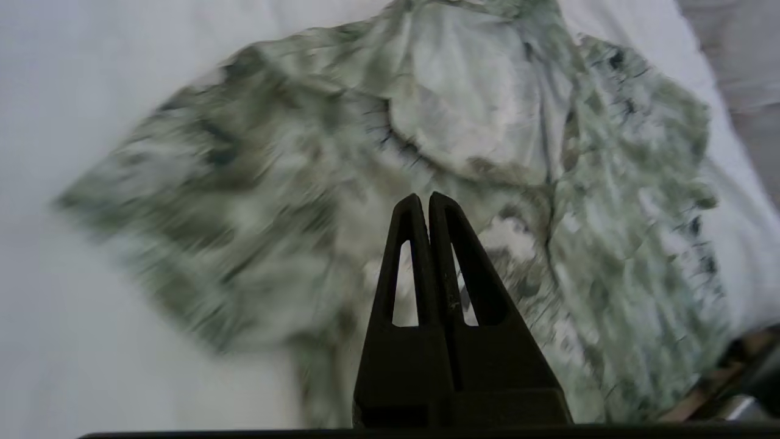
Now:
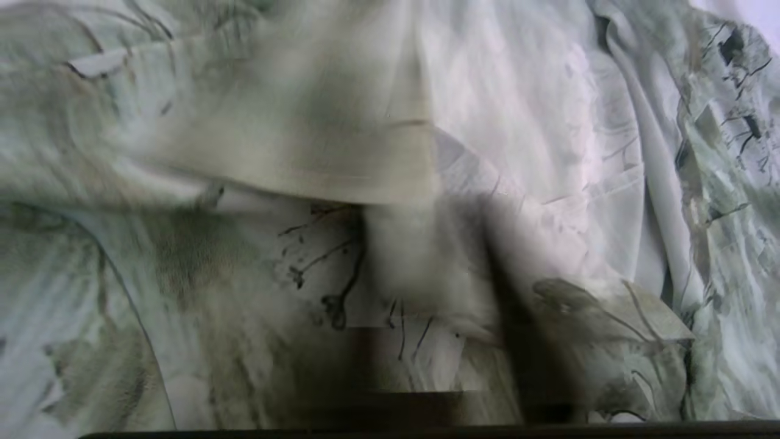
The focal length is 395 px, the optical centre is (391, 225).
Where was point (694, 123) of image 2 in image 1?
[583, 100]
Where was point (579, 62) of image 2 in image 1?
[505, 63]
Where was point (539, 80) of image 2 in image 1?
[479, 70]
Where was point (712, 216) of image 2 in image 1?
[587, 148]
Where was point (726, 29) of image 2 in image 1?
[615, 50]
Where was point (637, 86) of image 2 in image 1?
[543, 77]
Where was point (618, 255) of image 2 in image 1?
[516, 153]
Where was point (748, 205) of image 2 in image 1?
[619, 148]
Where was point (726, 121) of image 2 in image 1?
[611, 102]
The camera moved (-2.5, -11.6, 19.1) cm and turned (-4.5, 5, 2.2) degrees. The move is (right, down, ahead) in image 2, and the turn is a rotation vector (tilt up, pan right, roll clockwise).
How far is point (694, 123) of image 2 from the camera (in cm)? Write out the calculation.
In image 1: (583, 100)
Lens distortion: small
Without the rotation = (583, 100) rotated by (4.5, -5, -2.2) degrees = (541, 64)
Parallax in x = 541 - 694 = -153 px
Pixels from centre = 541 - 391 = 150 px
Depth = (focal length · move right - pixels from centre · move ahead) / parallax = (395 · (-2.5) - 150 · 19.1) / (-153) = (-987.5 - 2865) / (-153) = -3852.5 / (-153) = 25.2 cm
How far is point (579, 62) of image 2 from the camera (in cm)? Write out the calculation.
In image 1: (505, 63)
Lens distortion: small
Without the rotation = (505, 63) rotated by (4.5, -5, -2.2) degrees = (465, 26)
Parallax in x = 465 - 579 = -114 px
Pixels from centre = 465 - 391 = 74 px
Depth = (focal length · move right - pixels from centre · move ahead) / parallax = (395 · (-2.5) - 74 · 19.1) / (-114) = (-987.5 - 1413.4) / (-114) = -2400.9 / (-114) = 21.1 cm
